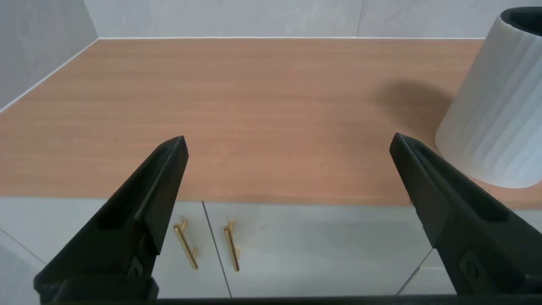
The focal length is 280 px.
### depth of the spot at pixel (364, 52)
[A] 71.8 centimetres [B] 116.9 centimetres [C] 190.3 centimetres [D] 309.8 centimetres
[A]

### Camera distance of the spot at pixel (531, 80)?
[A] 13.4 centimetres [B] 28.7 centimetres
[B]

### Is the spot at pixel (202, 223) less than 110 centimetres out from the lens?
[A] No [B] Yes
[B]

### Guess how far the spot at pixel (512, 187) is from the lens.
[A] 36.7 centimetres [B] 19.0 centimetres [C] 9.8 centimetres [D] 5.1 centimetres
[A]

